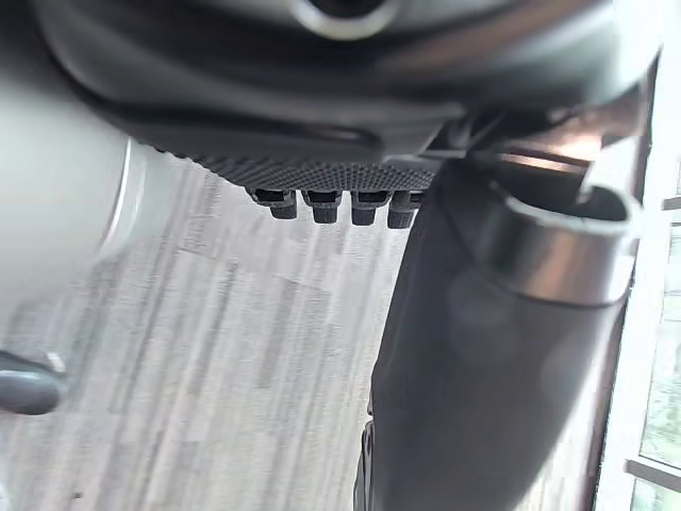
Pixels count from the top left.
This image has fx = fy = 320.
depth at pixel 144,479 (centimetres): 51
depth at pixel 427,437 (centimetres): 5
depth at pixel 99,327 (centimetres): 47
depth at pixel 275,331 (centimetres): 63
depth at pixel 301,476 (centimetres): 67
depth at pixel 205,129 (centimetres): 5
